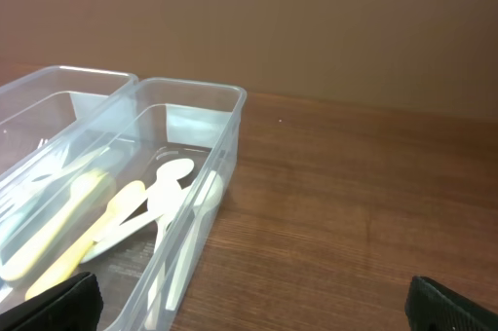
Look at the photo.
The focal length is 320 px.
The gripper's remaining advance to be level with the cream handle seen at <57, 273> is 127 millimetres.
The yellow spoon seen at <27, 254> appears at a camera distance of 286 millimetres.
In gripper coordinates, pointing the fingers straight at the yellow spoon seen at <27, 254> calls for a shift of 207 millimetres left and 114 millimetres down.
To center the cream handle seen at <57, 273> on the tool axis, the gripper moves 161 millimetres left and 109 millimetres down.
